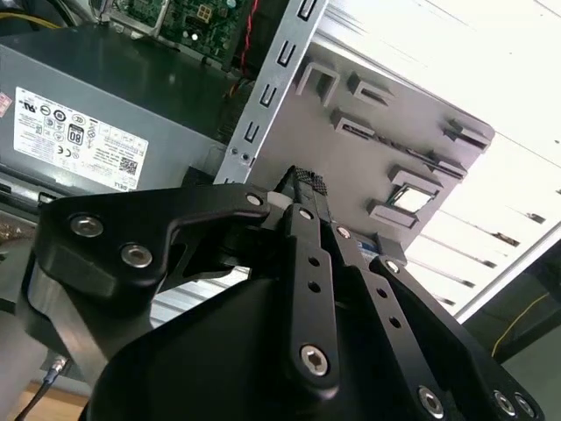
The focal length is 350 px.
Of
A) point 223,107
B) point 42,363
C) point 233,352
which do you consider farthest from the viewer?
point 42,363

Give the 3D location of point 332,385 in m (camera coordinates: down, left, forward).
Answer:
(0.033, -0.010, 0.063)

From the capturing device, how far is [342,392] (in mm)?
70

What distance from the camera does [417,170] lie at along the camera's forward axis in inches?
14.68

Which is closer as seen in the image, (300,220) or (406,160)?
(300,220)

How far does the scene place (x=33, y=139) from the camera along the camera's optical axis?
211 mm

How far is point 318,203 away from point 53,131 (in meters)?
0.171

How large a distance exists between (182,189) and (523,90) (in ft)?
1.216

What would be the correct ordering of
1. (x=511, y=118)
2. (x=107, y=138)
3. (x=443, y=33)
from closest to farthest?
(x=107, y=138), (x=443, y=33), (x=511, y=118)

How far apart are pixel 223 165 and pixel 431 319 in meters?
0.138

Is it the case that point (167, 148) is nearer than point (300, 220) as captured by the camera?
No

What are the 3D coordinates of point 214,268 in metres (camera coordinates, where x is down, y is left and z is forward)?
(0.019, 0.021, 0.110)

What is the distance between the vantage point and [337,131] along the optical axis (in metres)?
0.332

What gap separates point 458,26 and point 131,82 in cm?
28.3

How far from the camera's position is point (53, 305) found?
75 millimetres

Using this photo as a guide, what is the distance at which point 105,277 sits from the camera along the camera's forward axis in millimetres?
67

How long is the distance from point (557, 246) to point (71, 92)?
176.4cm

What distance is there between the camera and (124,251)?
73 millimetres

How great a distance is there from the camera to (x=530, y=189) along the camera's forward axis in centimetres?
39.1

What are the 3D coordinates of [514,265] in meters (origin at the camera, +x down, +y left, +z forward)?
(0.076, -0.309, 0.452)

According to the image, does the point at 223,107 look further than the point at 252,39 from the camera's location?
Yes

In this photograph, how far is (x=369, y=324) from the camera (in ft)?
0.291

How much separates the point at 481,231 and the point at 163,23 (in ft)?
1.369
